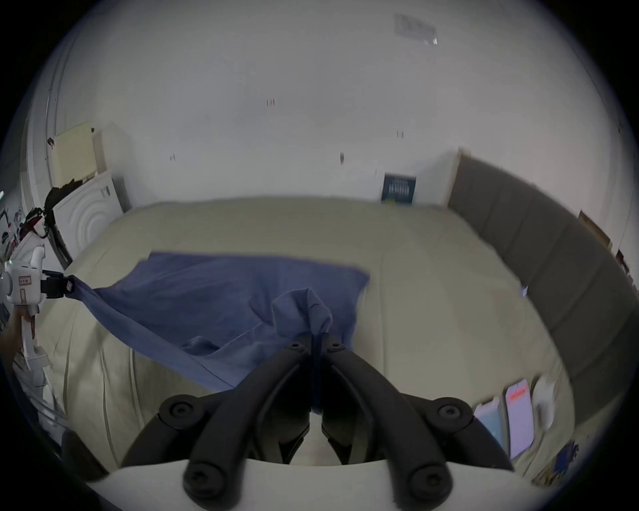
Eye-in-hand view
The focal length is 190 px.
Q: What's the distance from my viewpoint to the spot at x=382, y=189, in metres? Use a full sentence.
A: The spot at x=382, y=189 appears at a camera distance of 0.902 metres.
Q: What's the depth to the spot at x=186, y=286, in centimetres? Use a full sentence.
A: The camera is separated from the spot at x=186, y=286 by 33.7 centimetres.
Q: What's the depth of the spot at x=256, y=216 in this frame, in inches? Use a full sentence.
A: In camera coordinates, the spot at x=256, y=216 has a depth of 25.9 inches.
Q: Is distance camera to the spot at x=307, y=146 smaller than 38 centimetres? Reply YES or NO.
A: NO
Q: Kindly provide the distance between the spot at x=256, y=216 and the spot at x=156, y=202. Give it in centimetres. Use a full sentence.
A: As the crow flies, the spot at x=256, y=216 to the spot at x=156, y=202 is 99.6 centimetres.
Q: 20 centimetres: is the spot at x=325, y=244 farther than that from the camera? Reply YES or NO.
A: YES
